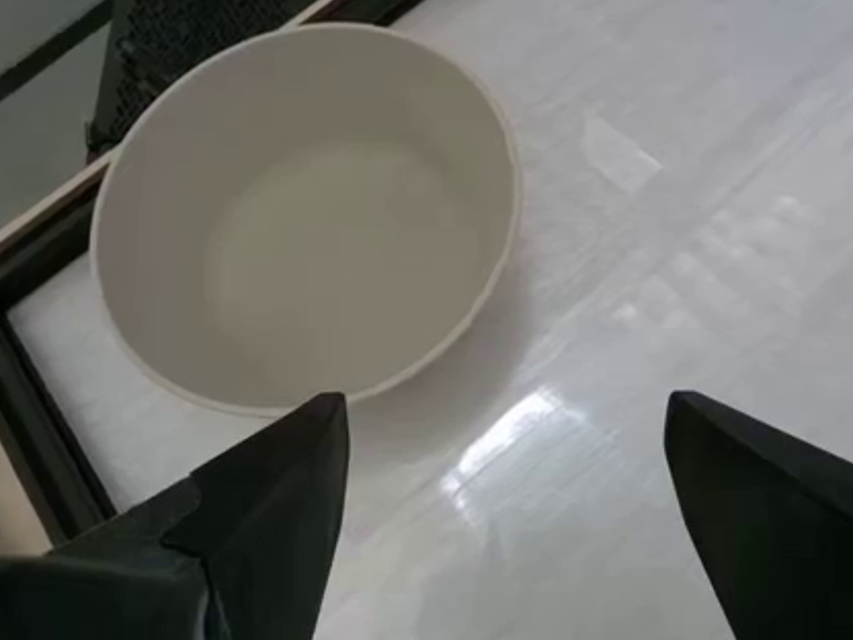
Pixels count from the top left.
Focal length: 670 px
- For the cream-white bowl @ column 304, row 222, what's the left/right correction for the gripper in cm? Format: JSON Count left as positive.
- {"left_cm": 8.1}
- Moving forward 30 cm along where it's aimed, does the hand stay short of the cream-white bowl? Format: JSON
- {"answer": false}
